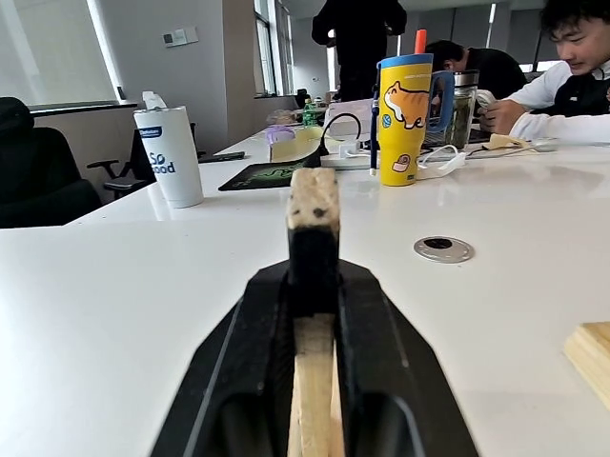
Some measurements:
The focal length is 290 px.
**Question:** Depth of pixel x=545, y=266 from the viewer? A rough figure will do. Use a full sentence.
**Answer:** The depth of pixel x=545, y=266 is 10 inches.

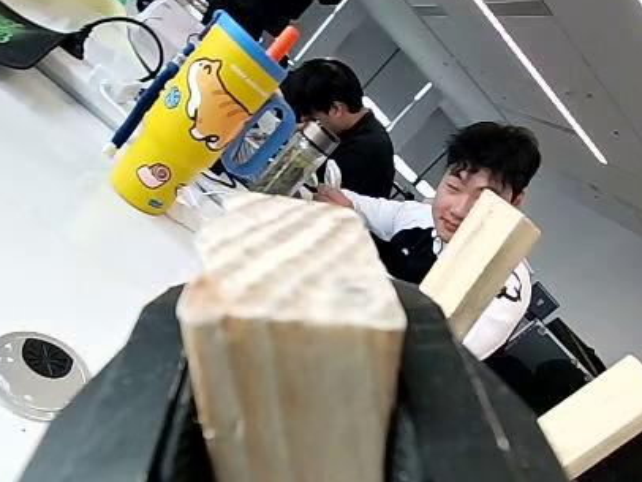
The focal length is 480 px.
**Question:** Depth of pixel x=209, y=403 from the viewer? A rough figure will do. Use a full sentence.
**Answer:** The depth of pixel x=209, y=403 is 2 inches.

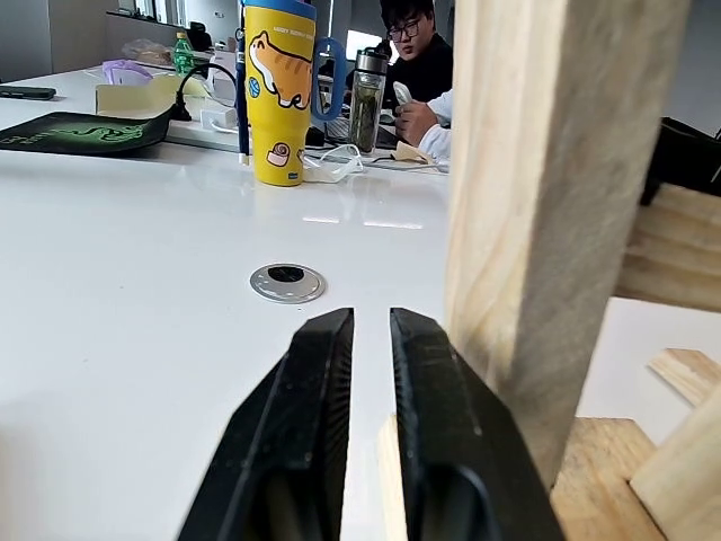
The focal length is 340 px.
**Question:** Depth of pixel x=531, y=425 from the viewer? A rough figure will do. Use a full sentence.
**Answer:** The depth of pixel x=531, y=425 is 3 inches.

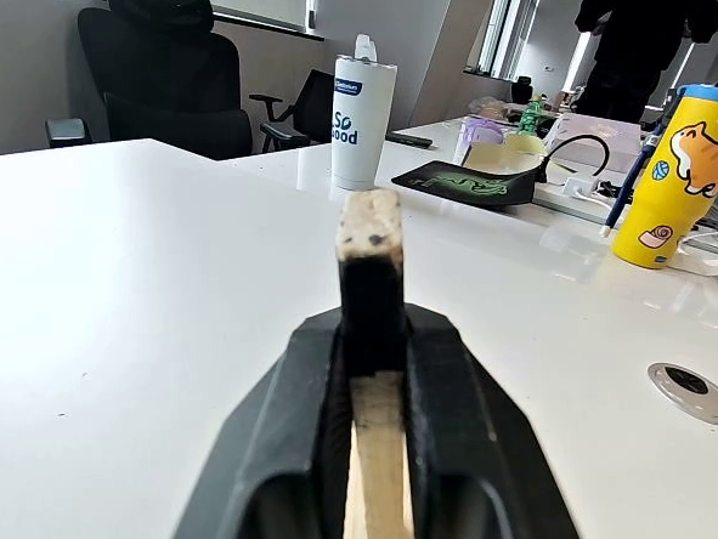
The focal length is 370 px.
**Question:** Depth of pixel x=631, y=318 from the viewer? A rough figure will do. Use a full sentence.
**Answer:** The depth of pixel x=631, y=318 is 13 inches.

